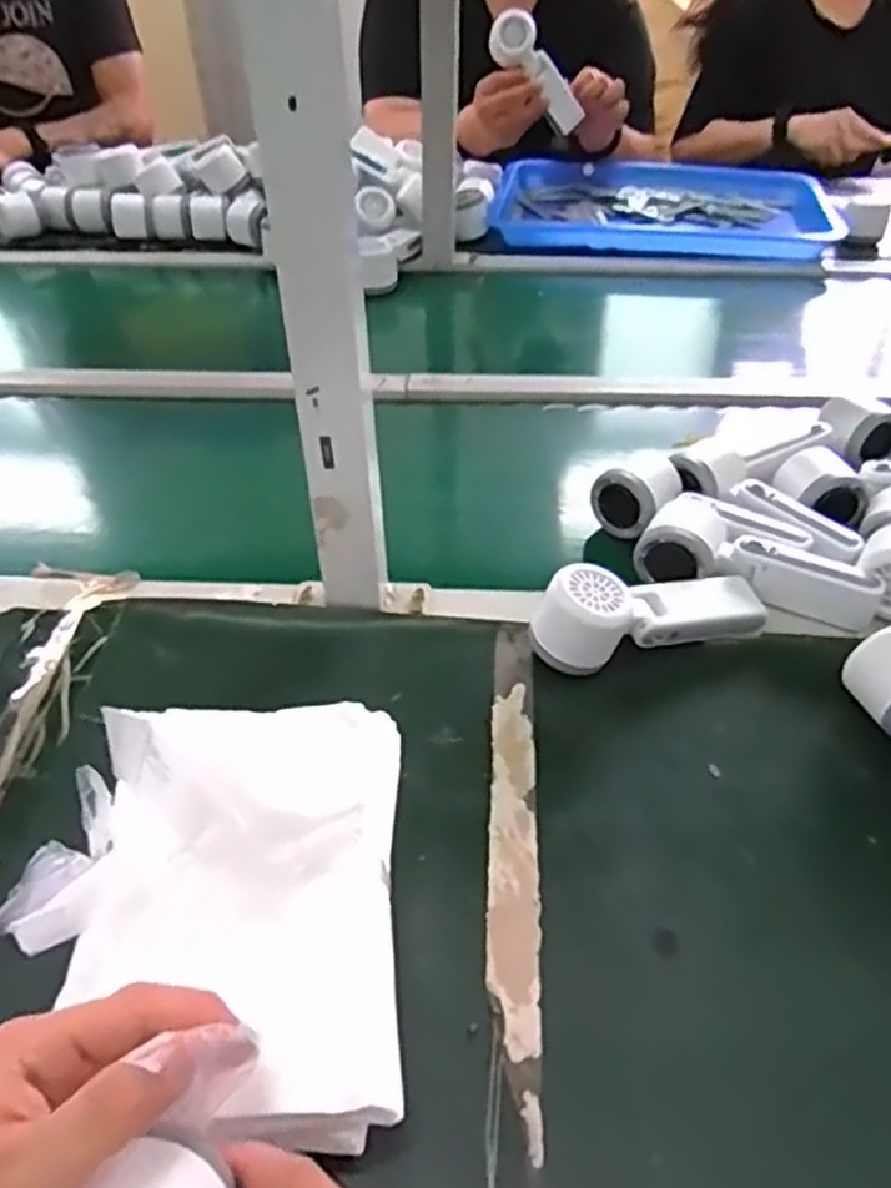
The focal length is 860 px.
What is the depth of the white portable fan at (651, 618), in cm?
58.7
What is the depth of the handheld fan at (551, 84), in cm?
116.5
